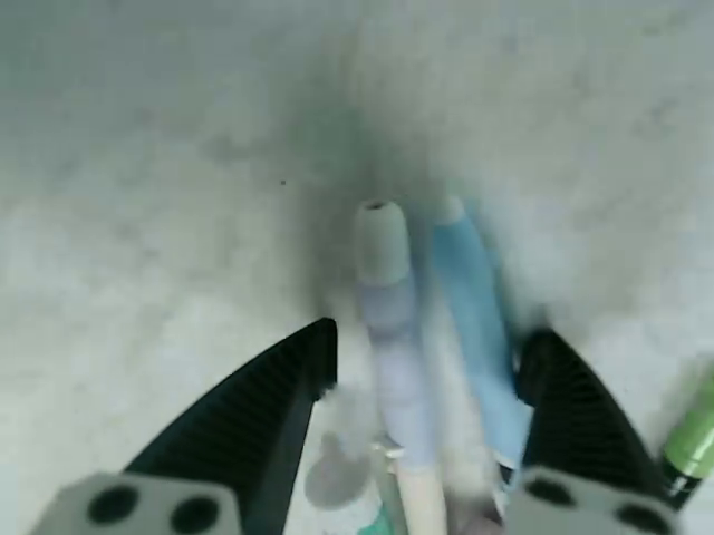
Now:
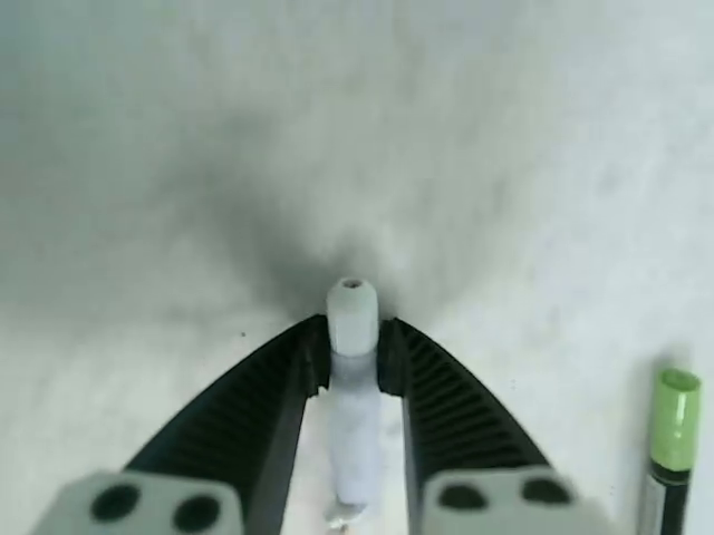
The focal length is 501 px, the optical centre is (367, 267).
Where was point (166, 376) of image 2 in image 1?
[186, 208]
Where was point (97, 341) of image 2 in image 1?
[122, 144]
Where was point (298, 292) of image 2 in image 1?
[356, 158]
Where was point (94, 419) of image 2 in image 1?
[94, 233]
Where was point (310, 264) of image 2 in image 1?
[381, 129]
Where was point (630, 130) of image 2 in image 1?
out of view
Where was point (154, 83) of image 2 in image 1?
out of view
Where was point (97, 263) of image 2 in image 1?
[147, 51]
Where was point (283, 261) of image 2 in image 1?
[353, 115]
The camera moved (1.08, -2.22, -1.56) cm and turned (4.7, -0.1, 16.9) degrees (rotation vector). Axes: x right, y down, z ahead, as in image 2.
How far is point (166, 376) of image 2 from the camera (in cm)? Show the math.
Match in image 1: (186, 208)
Lens distortion: small
With the camera's turn undone = (186, 208) rotated by (-4.7, 0.1, -16.9) degrees = (184, 304)
Disparity in y = 304 - 376 = -72 px
Pixels from centre = 304 - 267 = 37 px
Depth = (focal length · move down - pixels from centre · move ahead) / disparity = (501 · (-2.22) - 37 · (-1.56)) / (-72) = (-1112.22 - (-57.72)) / (-72) = -1054.5 / (-72) = 14.6 cm
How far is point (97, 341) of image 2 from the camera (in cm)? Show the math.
Match in image 1: (122, 144)
Lens distortion: small
With the camera's turn undone = (122, 144) rotated by (-4.7, 0.1, -16.9) degrees = (107, 261)
Disparity in y = 261 - 341 = -80 px
Pixels from centre = 261 - 267 = -6 px
Depth = (focal length · move down - pixels from centre · move ahead) / disparity = (501 · (-2.22) - (-6) · (-1.56)) / (-80) = (-1112.22 - 9.36) / (-80) = -1121.58 / (-80) = 14.0 cm
